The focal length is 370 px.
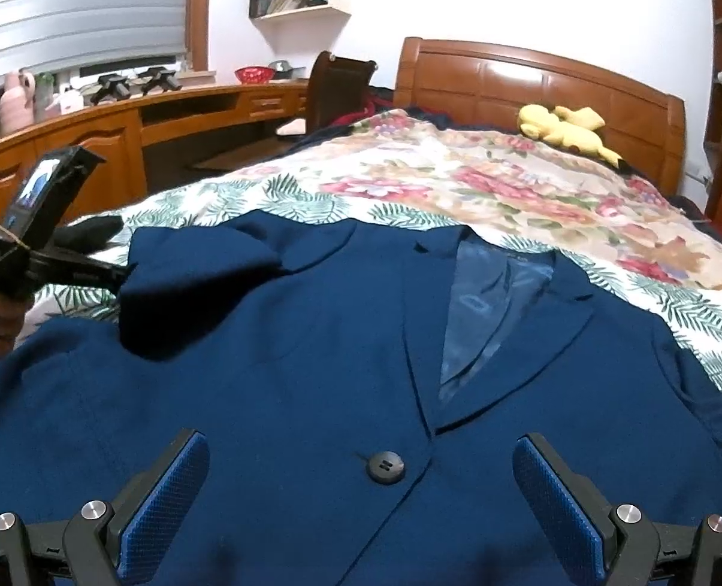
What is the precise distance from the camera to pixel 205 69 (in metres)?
1.561

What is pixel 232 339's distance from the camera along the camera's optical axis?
0.831 ft

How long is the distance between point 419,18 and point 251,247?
6.325ft

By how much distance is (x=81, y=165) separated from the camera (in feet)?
0.668

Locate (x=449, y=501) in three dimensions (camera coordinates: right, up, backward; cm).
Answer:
(4.3, -9.9, -15.3)

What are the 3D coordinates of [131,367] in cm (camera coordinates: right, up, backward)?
(-15.6, -4.7, -21.1)

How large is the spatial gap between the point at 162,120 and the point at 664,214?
1.741 m

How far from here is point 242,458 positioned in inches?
6.57

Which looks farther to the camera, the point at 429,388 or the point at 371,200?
the point at 371,200

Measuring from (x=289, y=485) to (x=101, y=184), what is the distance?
1.209 m

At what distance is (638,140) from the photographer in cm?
124.8

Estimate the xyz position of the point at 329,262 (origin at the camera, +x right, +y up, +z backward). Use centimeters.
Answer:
(-3.3, 3.2, -38.7)

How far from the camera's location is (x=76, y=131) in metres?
0.796

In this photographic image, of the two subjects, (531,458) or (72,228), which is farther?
(72,228)

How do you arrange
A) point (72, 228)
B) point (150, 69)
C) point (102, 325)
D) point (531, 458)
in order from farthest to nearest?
point (150, 69), point (72, 228), point (102, 325), point (531, 458)

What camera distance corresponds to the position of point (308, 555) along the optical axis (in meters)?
0.124

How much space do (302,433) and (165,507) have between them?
4.66 inches

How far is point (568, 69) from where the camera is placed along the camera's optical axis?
131.6 centimetres

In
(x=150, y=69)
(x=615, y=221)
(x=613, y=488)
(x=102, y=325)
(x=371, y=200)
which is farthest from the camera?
(x=150, y=69)

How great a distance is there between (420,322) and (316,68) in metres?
1.181

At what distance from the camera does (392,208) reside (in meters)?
0.587

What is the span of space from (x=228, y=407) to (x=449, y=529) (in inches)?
5.45

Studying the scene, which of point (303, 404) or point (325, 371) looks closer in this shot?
point (303, 404)
